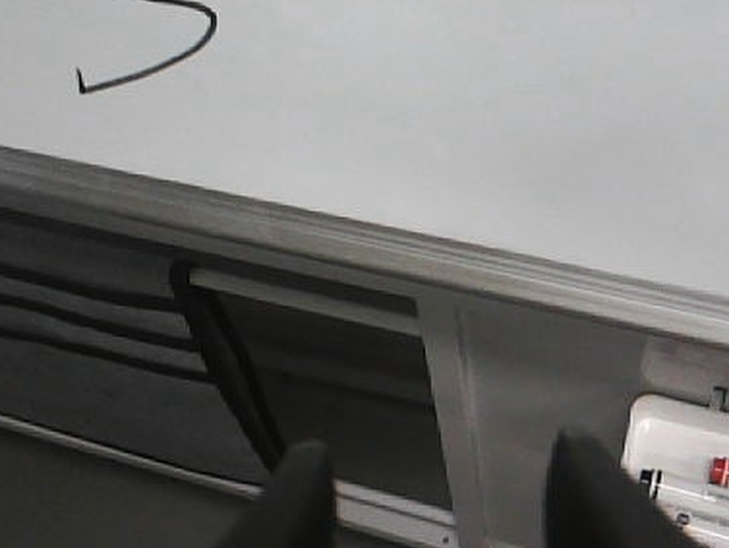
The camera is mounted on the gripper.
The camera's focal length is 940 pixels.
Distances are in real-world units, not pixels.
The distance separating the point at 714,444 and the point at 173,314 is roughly 303 millimeters.
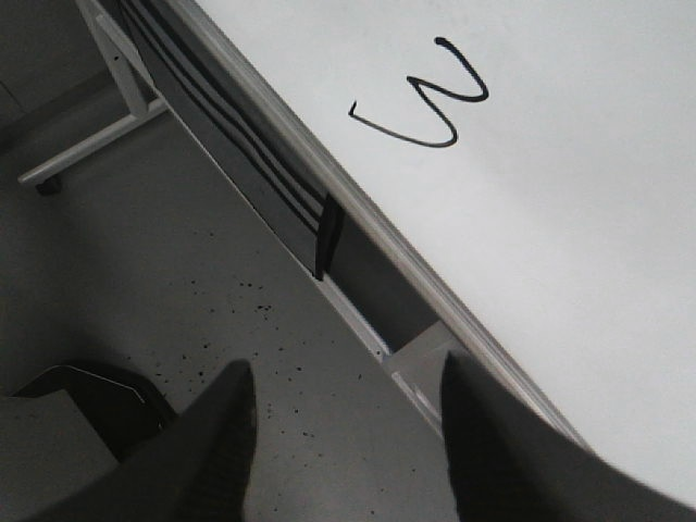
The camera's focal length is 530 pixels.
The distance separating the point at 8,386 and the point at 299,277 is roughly 600 millimeters.
